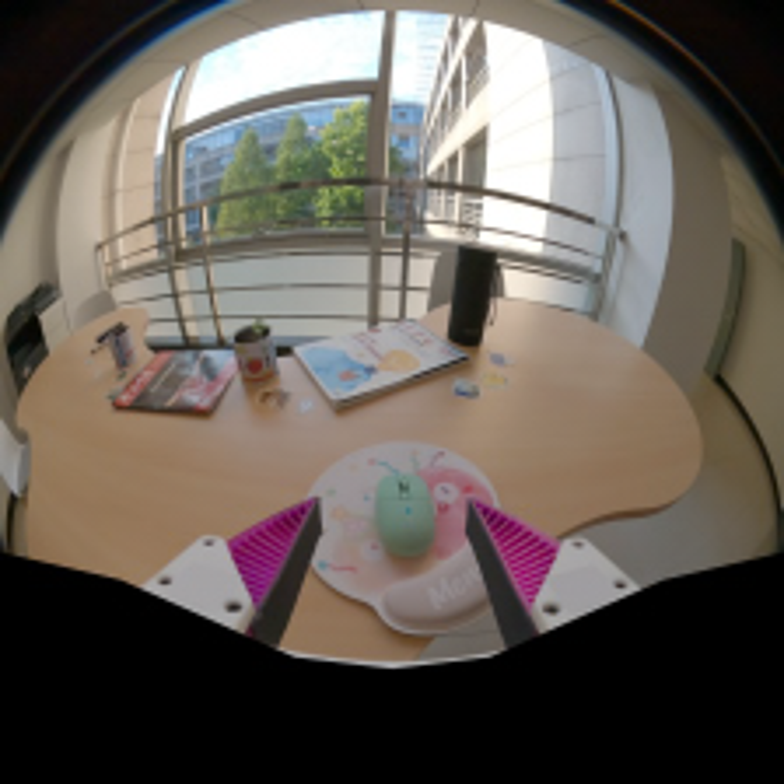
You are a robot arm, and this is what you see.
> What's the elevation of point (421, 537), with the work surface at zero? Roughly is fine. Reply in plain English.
It's 3 centimeters up.
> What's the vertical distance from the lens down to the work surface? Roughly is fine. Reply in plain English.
It's 30 centimeters up.
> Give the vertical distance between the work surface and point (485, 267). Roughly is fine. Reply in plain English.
It's 18 centimeters up.
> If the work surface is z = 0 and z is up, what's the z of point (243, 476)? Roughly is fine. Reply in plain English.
It's 0 centimeters up.
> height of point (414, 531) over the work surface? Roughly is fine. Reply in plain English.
Its height is 3 centimeters.
